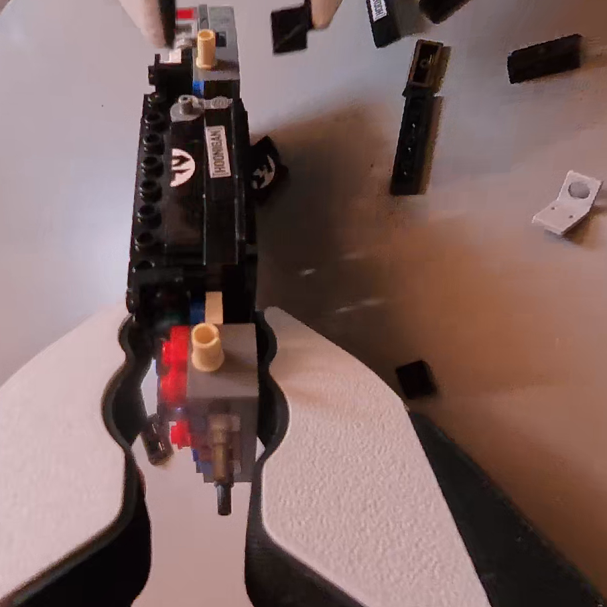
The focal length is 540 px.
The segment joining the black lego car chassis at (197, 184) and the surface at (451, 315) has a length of 7.8 centimeters.
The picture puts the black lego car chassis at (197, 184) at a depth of 11.9 centimeters.
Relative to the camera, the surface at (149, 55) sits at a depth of 25.0 centimeters.
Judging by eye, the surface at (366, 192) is 17.9 centimeters from the camera.
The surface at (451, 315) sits 15.6 centimeters from the camera.
